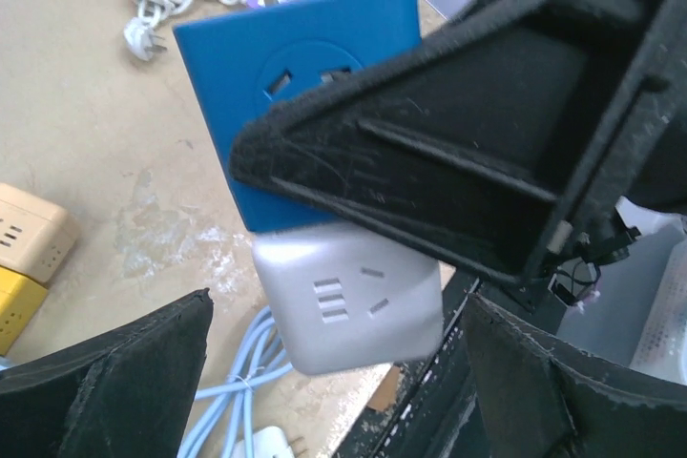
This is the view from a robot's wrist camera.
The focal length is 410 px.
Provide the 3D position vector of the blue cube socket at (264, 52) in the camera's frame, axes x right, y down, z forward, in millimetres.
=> (-23, -43, 99)
